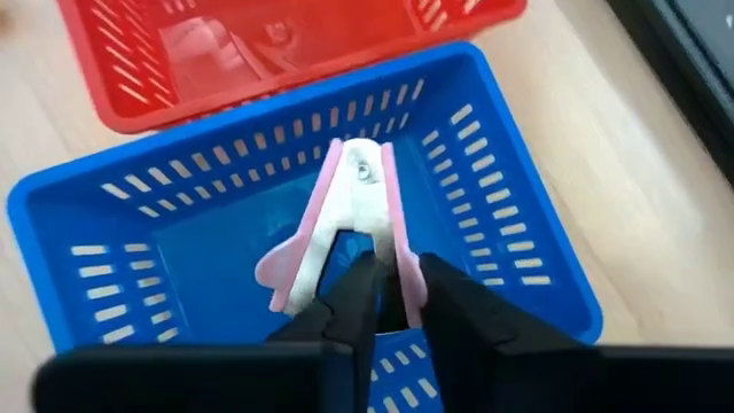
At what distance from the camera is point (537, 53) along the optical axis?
8.11 inches

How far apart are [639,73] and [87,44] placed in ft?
0.879

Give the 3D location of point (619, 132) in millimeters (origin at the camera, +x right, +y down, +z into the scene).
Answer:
(144, -41, 207)

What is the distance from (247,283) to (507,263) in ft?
0.362

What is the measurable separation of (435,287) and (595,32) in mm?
211

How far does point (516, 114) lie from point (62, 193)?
196 millimetres

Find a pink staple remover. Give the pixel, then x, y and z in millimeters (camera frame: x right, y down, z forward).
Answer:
(343, 212), at (-6, 2, 106)

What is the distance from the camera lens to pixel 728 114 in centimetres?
20.2

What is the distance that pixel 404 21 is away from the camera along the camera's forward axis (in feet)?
0.632

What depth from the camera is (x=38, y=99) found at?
0.157m

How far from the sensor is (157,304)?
0.140 meters

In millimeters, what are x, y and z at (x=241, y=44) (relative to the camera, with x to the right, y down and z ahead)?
(-58, -77, 176)

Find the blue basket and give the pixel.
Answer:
[504,286]

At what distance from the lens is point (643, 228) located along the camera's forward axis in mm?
201

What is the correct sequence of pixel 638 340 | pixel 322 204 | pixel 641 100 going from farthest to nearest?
1. pixel 641 100
2. pixel 638 340
3. pixel 322 204

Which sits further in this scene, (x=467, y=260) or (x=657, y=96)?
(x=657, y=96)

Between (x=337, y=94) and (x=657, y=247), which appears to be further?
(x=657, y=247)

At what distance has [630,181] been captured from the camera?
204 mm

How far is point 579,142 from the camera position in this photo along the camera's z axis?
0.662ft
